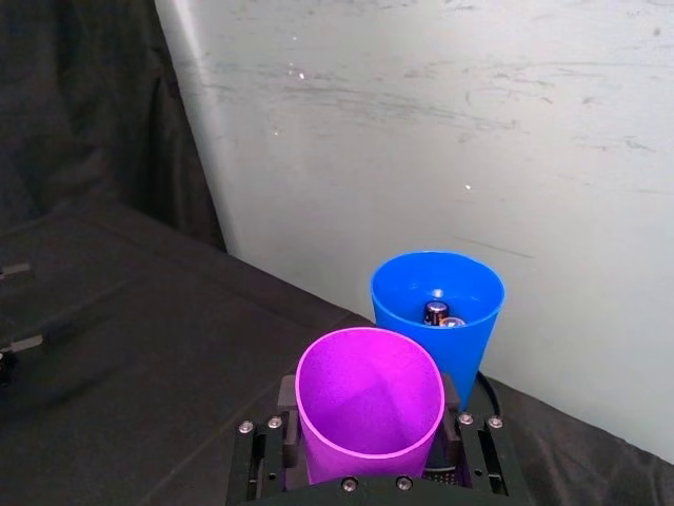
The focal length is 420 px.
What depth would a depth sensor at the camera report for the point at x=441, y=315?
23.0 centimetres
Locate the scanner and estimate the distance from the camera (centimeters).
Not in the image
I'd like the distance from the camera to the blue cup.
23.3 centimetres
